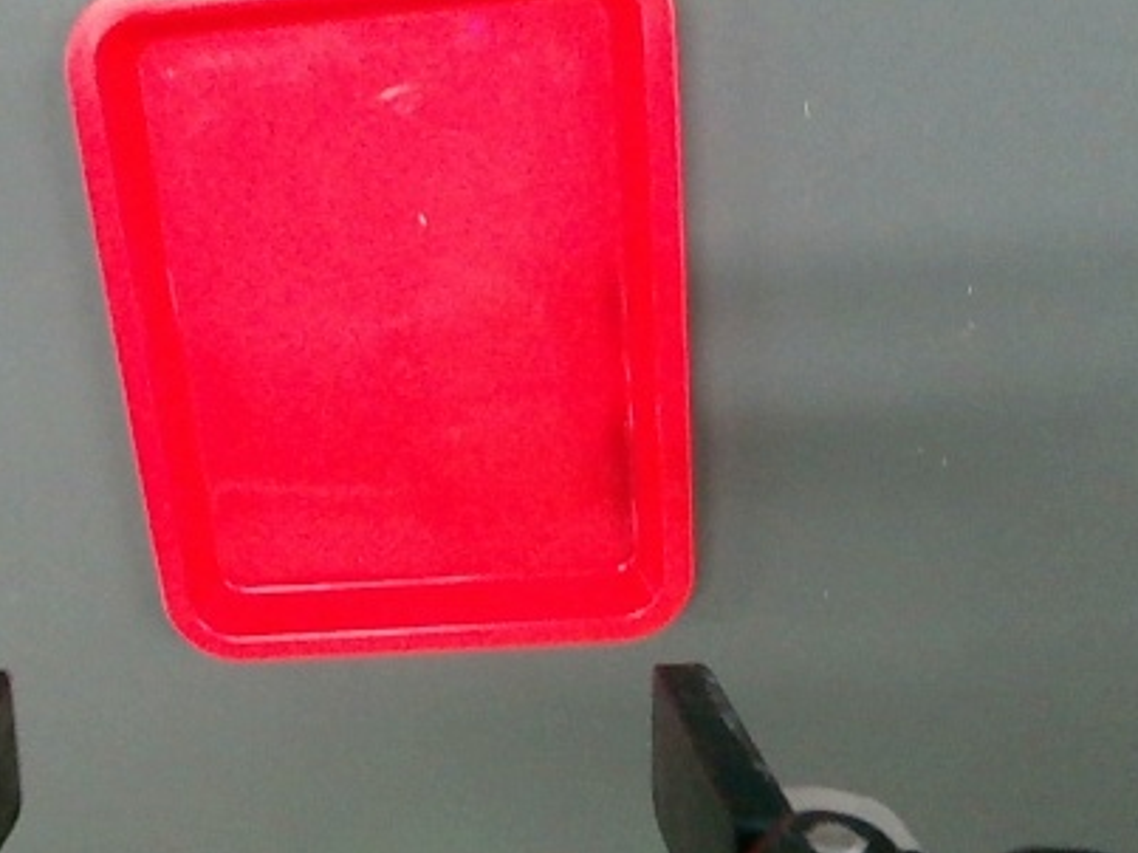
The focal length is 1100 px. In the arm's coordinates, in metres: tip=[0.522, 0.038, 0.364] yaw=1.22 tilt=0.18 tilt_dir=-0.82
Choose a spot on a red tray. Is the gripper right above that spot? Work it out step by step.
Red tray: pixel (131, 343)
Going straight down, the gripper lands at: (449, 264)
Gap right in the image ≈ -0.152 m
Gap up in the image ≈ -0.035 m
Image right, in the arm's axes = (cos(yaw), sin(yaw)) = (cos(1.22), sin(1.22)) = (0.344, 0.939)
Image up, in the arm's axes = (-sin(yaw), cos(yaw)) = (-0.939, 0.344)
Move = gap right × image right + gap up × image up = -0.152 × (0.344, 0.939) + (-0.035) × (-0.939, 0.344) = (-0.019, -0.155) m
New position = tip + move = (0.522, 0.038) + (-0.019, -0.155) = (0.503, -0.117) m
Length of the move = √((-0.019)² + (-0.155)²) = 0.156 m
Lined up (within 0.02 m)? 0.156 ≥ 0.02, so no
